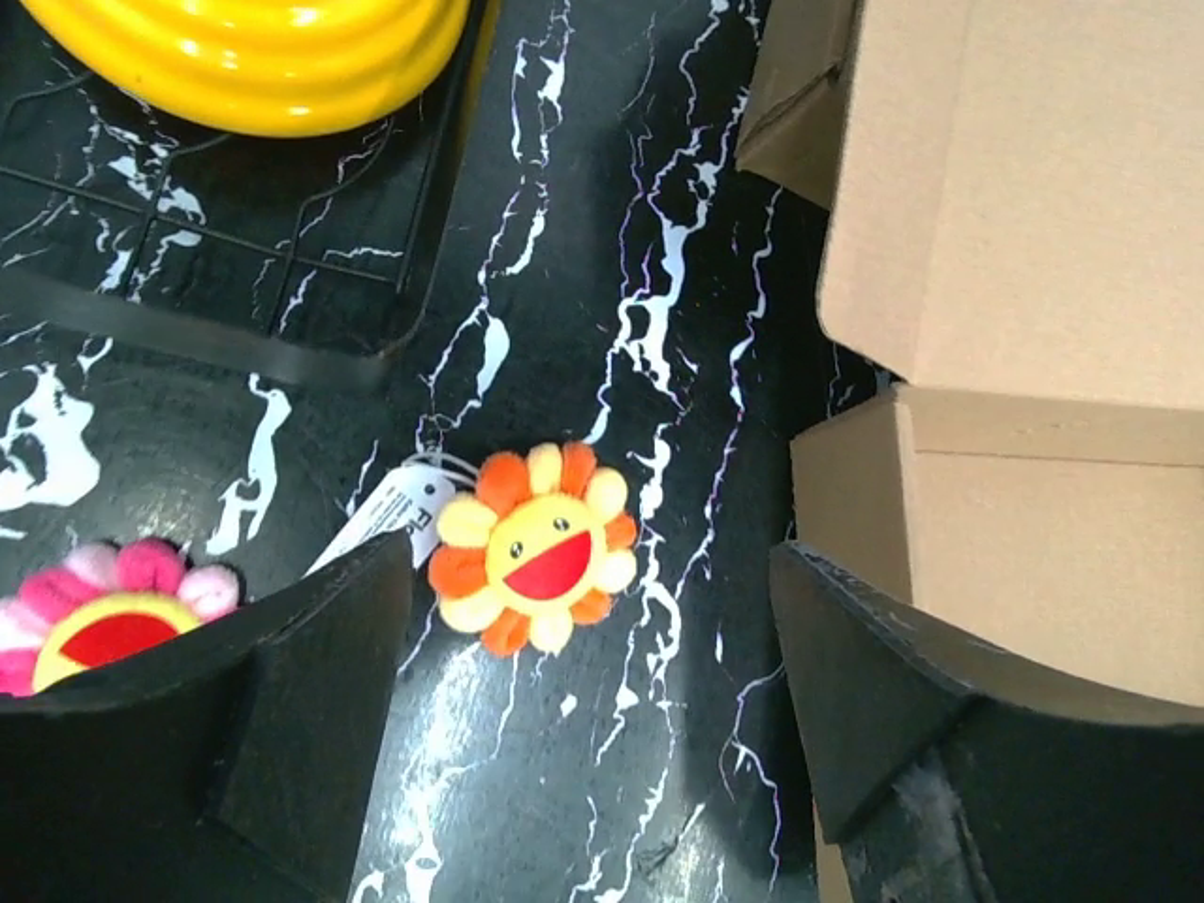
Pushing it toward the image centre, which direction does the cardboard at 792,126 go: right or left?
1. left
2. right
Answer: 1.
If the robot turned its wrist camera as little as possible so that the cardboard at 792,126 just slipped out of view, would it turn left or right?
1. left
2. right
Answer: 1.
